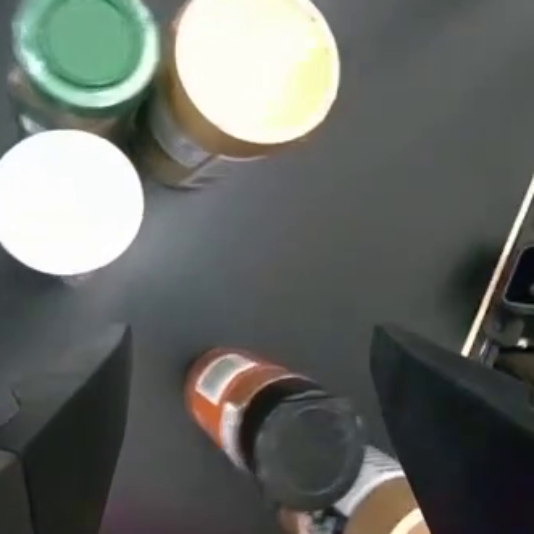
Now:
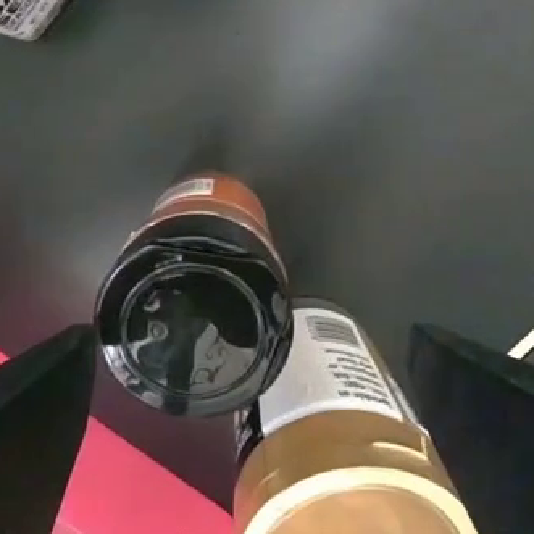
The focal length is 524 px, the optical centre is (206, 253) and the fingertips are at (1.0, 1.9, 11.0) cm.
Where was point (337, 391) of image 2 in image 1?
[376, 471]
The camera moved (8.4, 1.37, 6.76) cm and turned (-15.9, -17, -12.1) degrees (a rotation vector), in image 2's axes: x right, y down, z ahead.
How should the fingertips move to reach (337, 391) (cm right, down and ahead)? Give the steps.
In image 1: (376, 471)
Lens distortion: small
With the camera's turn undone = (376, 471) rotated by (15.9, 17, 12.1) degrees = (507, 380)
Shift in x = 507 - 337 = 170 px
Pixels from centre = 507 - 206 = 301 px
Depth = (focal length × move right - pixels from centre × move ahead) / shift = (524 × 8.4 - 301 × 6.76) / 170 = (4401.6 - 2034.76) / 170 = 2366.84 / 170 = 13.9 cm
Right of the camera = (x - centre x) × depth / focal length = (337 - 206) × 13.9 / 524 = 3.5 cm
Down from the camera = (y - centre y) × depth / focal length = (391 - 253) × 13.9 / 524 = 3.7 cm
Offset = (right, down, depth) - fingertips = (3.5, 3.7, 13.9) - (1.0, 1.9, 11.0) = (2.5, 1.8, 2.9) cm
Between the fingers? no
